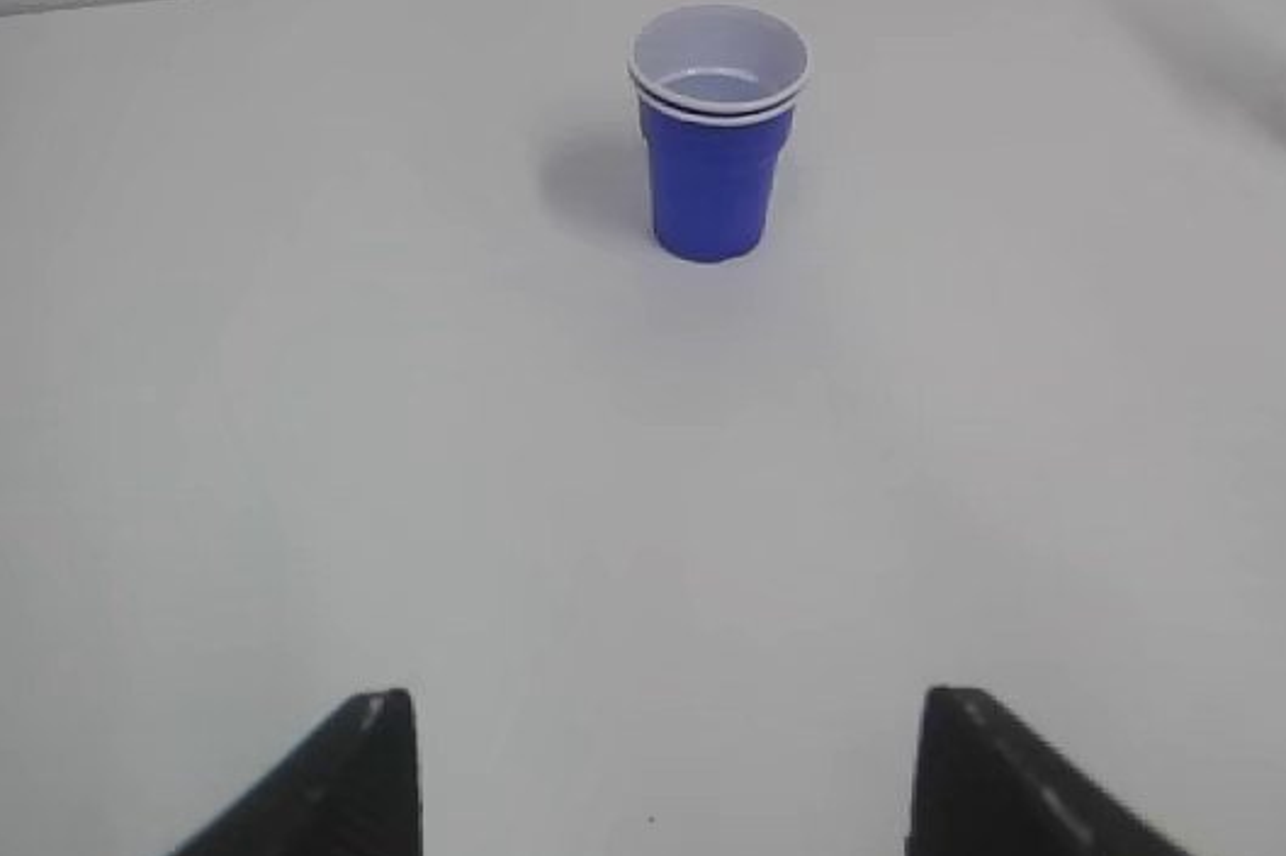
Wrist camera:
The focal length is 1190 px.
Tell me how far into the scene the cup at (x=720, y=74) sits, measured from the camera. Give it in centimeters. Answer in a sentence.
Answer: The depth of the cup at (x=720, y=74) is 51.6cm.
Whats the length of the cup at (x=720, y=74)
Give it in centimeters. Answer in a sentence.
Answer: The maximum extent of the cup at (x=720, y=74) is roughly 10.2cm.
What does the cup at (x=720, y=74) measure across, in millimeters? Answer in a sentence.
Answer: The true width of the cup at (x=720, y=74) is 57mm.
